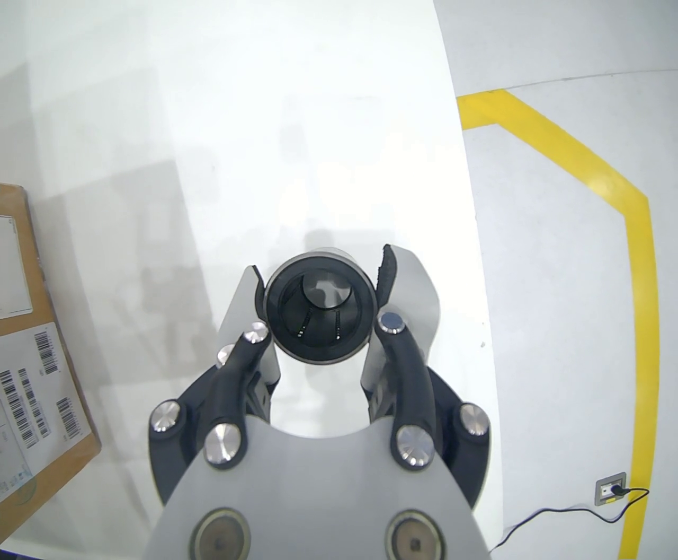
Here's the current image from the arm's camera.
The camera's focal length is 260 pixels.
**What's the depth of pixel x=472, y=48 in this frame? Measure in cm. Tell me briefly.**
Seen from the camera, pixel x=472, y=48 lies at a depth of 69.9 cm.

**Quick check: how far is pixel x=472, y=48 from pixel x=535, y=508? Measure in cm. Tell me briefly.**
distance from pixel x=472, y=48 to pixel x=535, y=508 is roughly 152.0 cm

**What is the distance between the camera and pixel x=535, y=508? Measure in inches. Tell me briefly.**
The range from the camera to pixel x=535, y=508 is 29.7 in.

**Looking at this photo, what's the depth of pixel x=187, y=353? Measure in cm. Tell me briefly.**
Along the camera's viewing axis, pixel x=187, y=353 is 19.0 cm out.

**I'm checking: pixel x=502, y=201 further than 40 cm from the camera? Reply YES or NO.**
YES

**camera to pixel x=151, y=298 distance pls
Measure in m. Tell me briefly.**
The distance between the lens and pixel x=151, y=298 is 0.187 m.

